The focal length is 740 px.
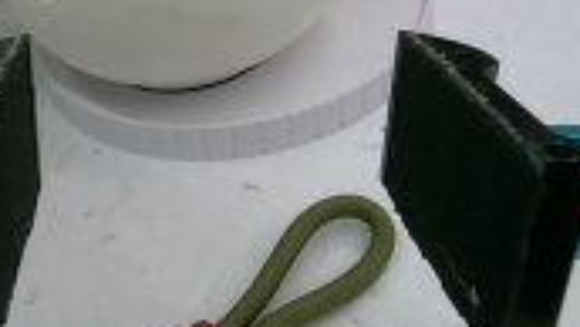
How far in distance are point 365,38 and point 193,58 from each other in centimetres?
7.9

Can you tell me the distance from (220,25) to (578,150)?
161mm

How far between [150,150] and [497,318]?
7.56 inches

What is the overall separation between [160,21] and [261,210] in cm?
7.0

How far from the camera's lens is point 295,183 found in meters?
0.253

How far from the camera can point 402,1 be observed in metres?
0.307

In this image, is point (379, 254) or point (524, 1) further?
point (524, 1)

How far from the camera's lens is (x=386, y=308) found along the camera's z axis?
21.5 cm

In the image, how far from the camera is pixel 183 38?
229mm

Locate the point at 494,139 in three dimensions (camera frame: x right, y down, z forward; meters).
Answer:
(0.022, -0.003, 0.088)

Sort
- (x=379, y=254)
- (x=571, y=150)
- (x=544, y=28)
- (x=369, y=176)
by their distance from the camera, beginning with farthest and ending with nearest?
1. (x=544, y=28)
2. (x=369, y=176)
3. (x=379, y=254)
4. (x=571, y=150)

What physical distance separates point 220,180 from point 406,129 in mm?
152

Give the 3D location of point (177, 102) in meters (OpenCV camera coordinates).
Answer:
(-0.042, -0.022, 0.268)

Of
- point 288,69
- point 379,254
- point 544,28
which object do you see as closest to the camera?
point 379,254

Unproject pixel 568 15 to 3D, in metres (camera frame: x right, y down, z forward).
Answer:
(0.107, -0.059, 0.310)

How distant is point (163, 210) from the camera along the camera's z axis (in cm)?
24.7

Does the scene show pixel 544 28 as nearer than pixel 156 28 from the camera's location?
No

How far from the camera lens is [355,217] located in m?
0.234

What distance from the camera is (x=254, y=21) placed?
234mm

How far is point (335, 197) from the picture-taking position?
0.235m

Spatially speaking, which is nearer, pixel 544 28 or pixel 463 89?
pixel 463 89

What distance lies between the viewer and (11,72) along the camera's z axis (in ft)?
0.314
